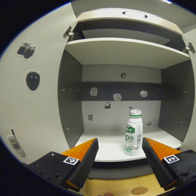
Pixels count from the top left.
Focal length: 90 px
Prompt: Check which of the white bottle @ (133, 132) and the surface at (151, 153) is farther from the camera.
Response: The farther one is the white bottle @ (133, 132).

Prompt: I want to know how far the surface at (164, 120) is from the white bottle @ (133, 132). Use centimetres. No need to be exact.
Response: Roughly 34 cm.

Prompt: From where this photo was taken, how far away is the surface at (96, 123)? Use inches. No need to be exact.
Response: About 20 in from the camera.

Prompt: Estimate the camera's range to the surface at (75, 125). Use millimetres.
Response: The depth is 390 mm.

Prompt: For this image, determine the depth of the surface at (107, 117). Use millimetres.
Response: Roughly 497 mm.

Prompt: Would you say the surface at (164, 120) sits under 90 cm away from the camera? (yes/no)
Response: yes

